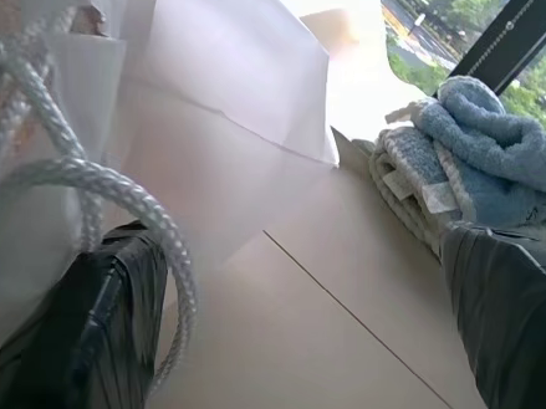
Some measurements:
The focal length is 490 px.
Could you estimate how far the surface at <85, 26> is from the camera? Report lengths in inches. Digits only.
3.2
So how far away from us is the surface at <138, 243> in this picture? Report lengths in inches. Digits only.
3.2
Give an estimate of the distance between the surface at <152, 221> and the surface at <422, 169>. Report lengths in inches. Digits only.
11.3
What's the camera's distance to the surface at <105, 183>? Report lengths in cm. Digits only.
7.3
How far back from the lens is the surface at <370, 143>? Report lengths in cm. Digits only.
37.2
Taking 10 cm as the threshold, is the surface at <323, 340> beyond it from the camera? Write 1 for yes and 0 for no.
1
